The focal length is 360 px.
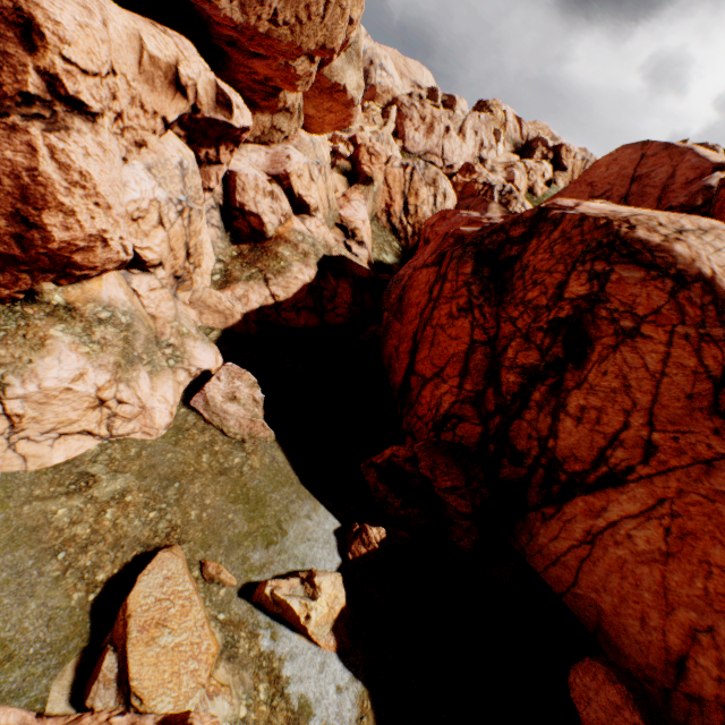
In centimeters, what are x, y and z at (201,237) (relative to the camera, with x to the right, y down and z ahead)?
(-711, -552, 1598)

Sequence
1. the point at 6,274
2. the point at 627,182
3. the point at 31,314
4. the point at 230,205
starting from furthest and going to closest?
the point at 627,182
the point at 230,205
the point at 31,314
the point at 6,274

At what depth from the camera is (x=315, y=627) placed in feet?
30.9

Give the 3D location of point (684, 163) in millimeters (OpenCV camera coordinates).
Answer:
(25463, -15708, 28641)

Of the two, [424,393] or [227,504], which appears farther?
[424,393]

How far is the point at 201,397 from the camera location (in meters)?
14.0

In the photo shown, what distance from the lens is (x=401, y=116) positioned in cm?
4769

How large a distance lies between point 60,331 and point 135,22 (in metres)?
9.16

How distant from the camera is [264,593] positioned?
9328 millimetres

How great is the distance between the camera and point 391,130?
46969 millimetres

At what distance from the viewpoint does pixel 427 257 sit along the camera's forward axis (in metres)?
21.2

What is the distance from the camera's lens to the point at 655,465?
11.2 meters

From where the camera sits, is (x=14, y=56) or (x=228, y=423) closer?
(x=14, y=56)

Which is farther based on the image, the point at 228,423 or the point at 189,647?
the point at 228,423

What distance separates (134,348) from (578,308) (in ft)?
49.8

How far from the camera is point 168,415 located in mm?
12820

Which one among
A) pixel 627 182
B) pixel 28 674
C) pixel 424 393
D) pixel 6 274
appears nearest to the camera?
pixel 28 674

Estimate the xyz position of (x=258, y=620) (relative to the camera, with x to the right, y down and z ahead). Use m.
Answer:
(-2.65, 6.59, 9.27)

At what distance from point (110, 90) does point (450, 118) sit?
2016 inches

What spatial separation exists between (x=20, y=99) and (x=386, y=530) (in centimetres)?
1473

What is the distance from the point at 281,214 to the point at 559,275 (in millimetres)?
16888

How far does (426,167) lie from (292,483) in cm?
3675

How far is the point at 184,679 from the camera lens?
297 inches
